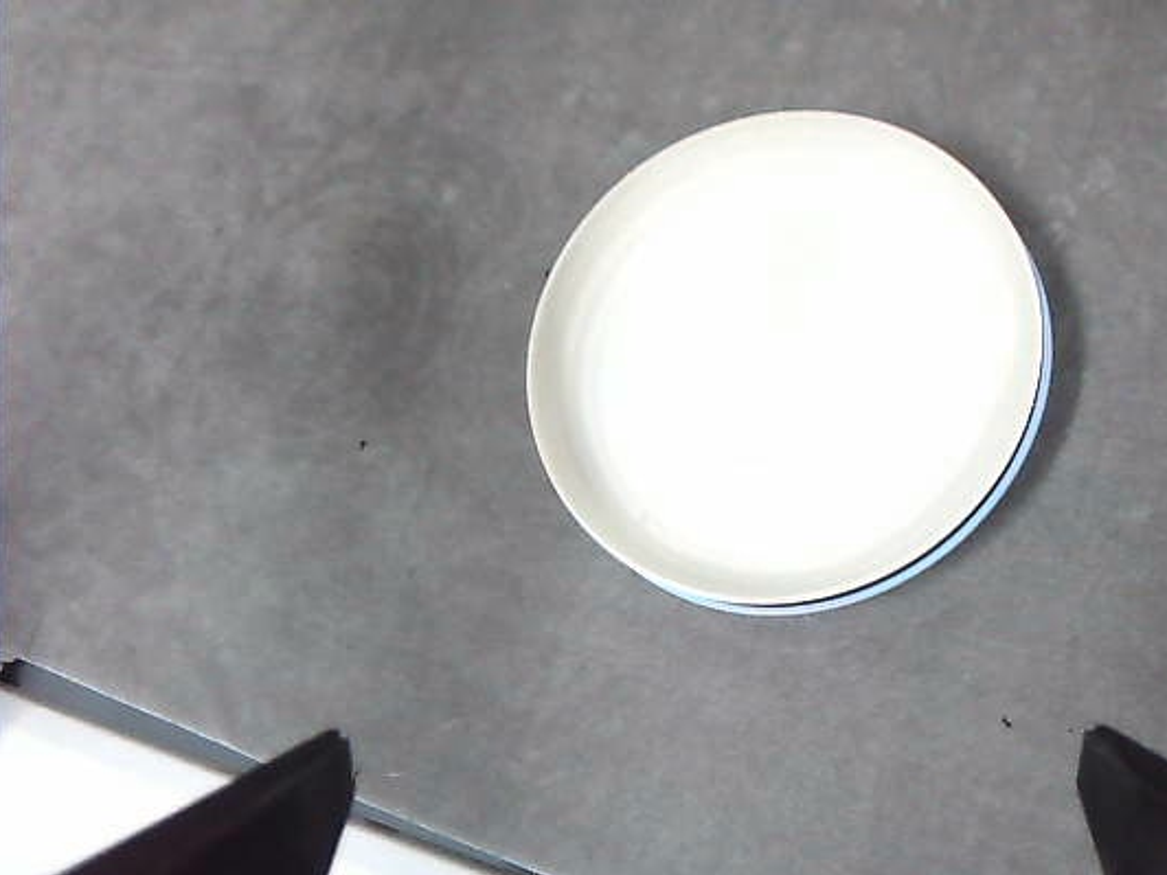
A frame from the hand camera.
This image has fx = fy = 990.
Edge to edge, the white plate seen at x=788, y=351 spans 8.1 inches.
